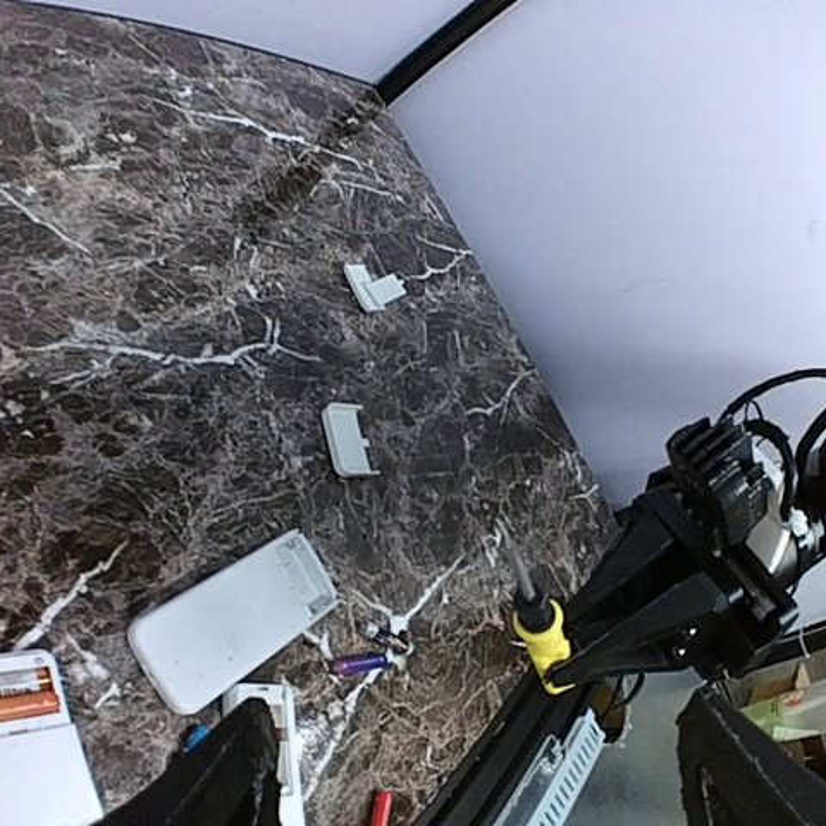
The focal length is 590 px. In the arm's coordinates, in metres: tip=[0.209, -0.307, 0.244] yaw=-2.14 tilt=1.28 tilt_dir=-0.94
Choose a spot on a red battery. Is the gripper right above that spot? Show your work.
Red battery: pixel (384, 801)
Where the gripper would land: (99, 741)
Gap right in the picture ≈ 0.174 m
Gap up in the picture ≈ -0.004 m
Picture right, in the arm's axes = (cos(yaw), sin(yaw)) = (cos(-2.14), sin(-2.14)) = (-0.539, -0.842)
Picture up, in the arm's axes = (-sin(yaw), cos(yaw)) = (0.842, -0.539)
Move = gap right × picture right + gap up × picture up = 0.174 × (-0.539, -0.842) + (-0.004) × (0.842, -0.539) = (-0.097, -0.144) m
Goal = tip + move = (0.209, -0.307) + (-0.097, -0.144) = (0.112, -0.451) m
Distance to move = √((-0.097)² + (-0.144)²) = 0.174 m
Lined up (within 0.02 m)? 0.174 ≥ 0.02, so no
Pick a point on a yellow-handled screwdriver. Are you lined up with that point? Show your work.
Yellow-handled screwdriver: pixel (537, 618)
Where the gripper would land: (99, 741)
Gap right in the picture ≈ 0.103 m
Gap up in the picture ≈ 0.061 m
Picture right, in the arm's axes = (cos(yaw), sin(yaw)) = (cos(-2.14), sin(-2.14)) = (-0.539, -0.842)
Picture up, in the arm's axes = (-sin(yaw), cos(yaw)) = (0.842, -0.539)
Move = gap right × picture right + gap up × picture up = 0.103 × (-0.539, -0.842) + 0.061 × (0.842, -0.539) = (-0.004, -0.120) m
Goal = tip + move = (0.209, -0.307) + (-0.004, -0.120) = (0.205, -0.427) m
Distance to move = √((-0.004)² + (-0.120)²) = 0.120 m
Lined up (within 0.02 m)? 0.120 ≥ 0.02, so no
